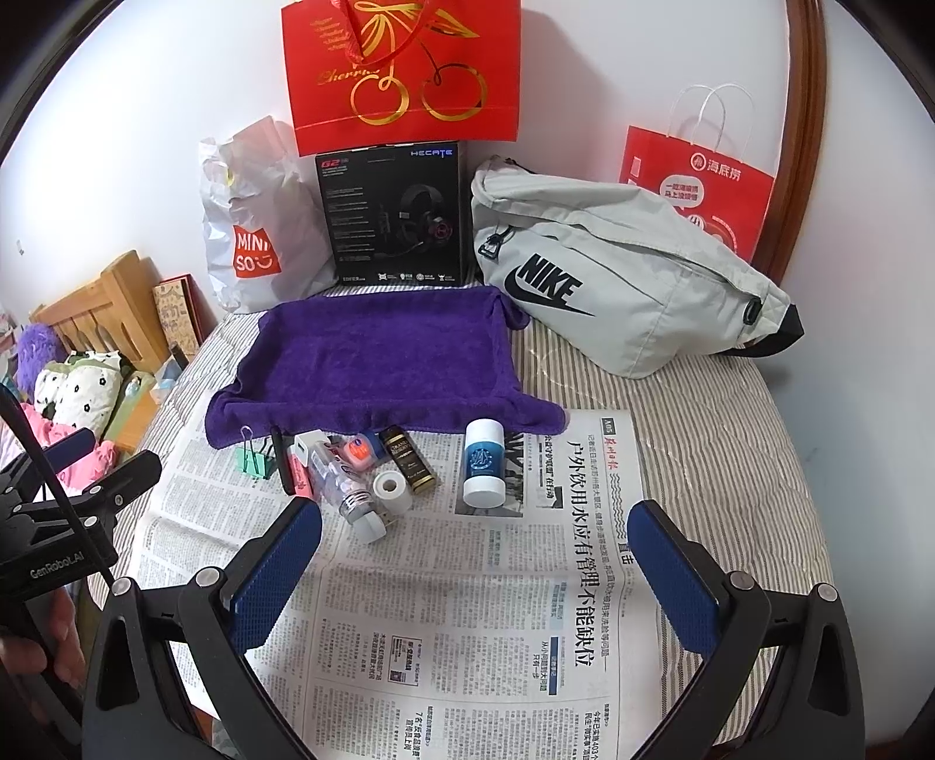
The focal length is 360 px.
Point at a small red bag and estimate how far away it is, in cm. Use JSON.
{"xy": [712, 188], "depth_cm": 36.0}
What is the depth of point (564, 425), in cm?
35.3
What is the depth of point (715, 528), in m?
0.276
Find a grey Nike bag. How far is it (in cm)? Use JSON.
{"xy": [602, 262], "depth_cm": 35.8}
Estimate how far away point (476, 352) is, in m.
0.438
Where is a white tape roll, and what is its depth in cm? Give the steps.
Pixel: (391, 486)
Edge pixels: (380, 472), (406, 510)
Size in the image = √((406 - 380)² + (510 - 472)²) = 46 px
Actual size ≈ 3.9 cm
Depth = focal length · actual size / size in the image = 360 · 3.9 / 46 = 30.5 cm
